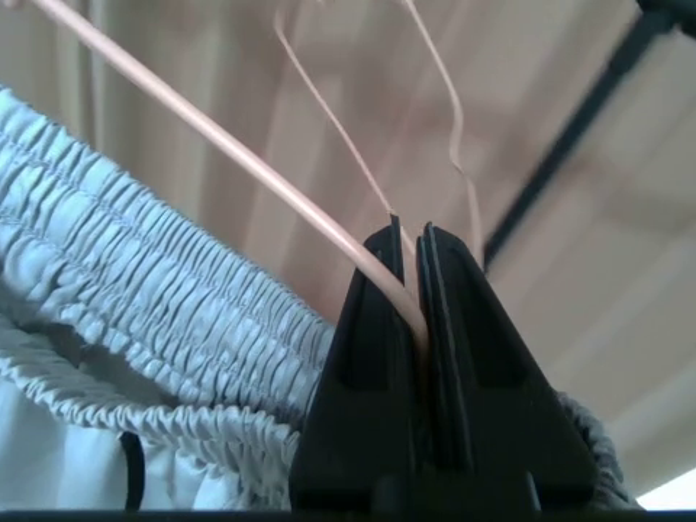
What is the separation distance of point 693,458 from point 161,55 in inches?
47.87

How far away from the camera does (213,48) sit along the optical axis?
2.189 ft

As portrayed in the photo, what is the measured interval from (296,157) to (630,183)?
0.520 m

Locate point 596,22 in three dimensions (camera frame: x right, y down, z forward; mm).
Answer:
(309, -296, 562)

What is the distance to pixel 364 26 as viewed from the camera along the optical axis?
616 millimetres

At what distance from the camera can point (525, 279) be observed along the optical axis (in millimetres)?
838

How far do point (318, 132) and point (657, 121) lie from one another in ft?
1.585

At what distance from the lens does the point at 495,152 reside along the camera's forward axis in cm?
70.5

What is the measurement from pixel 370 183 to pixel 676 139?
448mm

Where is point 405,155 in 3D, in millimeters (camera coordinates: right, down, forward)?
(91, -164, 734)

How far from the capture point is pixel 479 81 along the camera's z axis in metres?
0.635

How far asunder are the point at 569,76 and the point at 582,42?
0.044m

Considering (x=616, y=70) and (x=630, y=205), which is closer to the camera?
(x=616, y=70)

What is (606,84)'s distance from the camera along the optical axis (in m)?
0.335

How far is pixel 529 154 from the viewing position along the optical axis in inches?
27.50

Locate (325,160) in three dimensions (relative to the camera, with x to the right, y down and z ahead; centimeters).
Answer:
(-3.4, -16.1, 76.1)

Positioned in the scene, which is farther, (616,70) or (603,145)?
(603,145)

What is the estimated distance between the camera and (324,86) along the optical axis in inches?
26.87

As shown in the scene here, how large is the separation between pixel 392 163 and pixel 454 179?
0.336 ft

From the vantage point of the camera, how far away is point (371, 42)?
2.062 ft
